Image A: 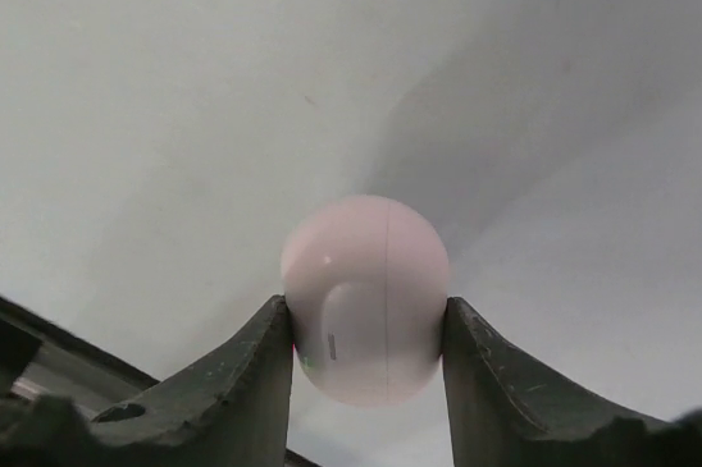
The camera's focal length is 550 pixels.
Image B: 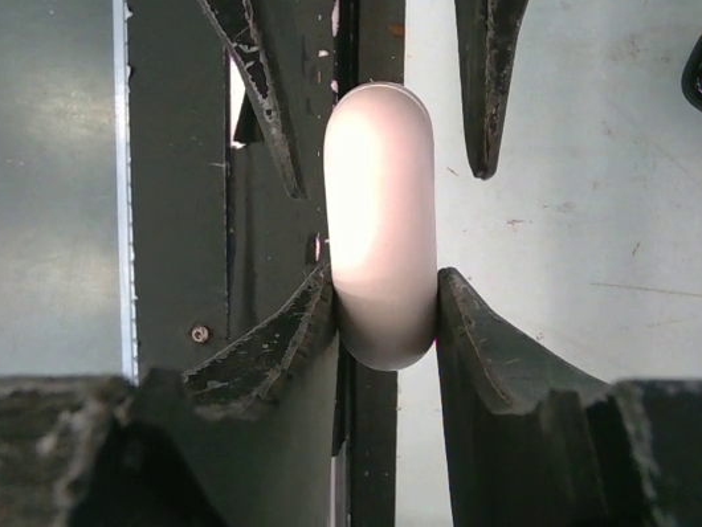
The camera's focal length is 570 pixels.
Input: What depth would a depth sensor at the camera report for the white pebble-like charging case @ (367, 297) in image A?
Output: About 11.5 cm
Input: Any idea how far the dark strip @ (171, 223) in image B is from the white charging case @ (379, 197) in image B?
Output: About 23.1 cm
